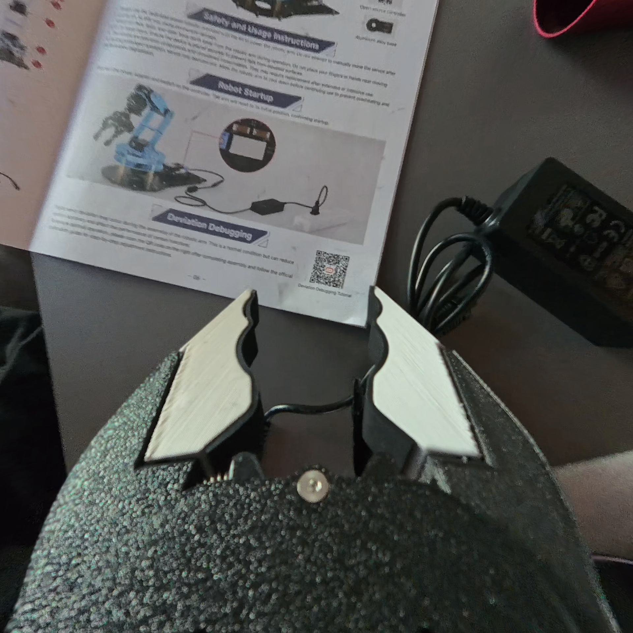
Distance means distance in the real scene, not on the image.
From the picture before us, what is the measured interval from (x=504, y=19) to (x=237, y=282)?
0.24m

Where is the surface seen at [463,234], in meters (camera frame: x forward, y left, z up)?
(0.135, -0.075, 0.042)

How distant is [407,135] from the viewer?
0.542 ft

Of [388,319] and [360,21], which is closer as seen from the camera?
[388,319]

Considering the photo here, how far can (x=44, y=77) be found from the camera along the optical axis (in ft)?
0.55

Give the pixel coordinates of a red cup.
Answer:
(582, 17)

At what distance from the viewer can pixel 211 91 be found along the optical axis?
6.60 inches

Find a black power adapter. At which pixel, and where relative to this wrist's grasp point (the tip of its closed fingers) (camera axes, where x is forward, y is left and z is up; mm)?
(568,247), offset (-24, -122, 18)

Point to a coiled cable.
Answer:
[441, 260]

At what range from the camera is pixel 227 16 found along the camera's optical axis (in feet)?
0.56

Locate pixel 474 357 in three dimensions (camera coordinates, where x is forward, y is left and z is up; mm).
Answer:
(156, -93, -24)

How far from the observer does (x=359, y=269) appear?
16.0 cm

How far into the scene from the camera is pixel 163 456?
0.06m

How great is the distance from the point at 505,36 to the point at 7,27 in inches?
12.51

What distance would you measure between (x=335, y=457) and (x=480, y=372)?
98mm

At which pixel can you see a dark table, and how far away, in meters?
(479, 119), 0.165 meters

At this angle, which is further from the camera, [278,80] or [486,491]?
[278,80]

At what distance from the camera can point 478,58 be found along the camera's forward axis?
16.8 cm

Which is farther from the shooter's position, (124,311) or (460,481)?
(124,311)

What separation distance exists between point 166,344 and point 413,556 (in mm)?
157

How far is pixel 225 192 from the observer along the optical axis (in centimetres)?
16.4
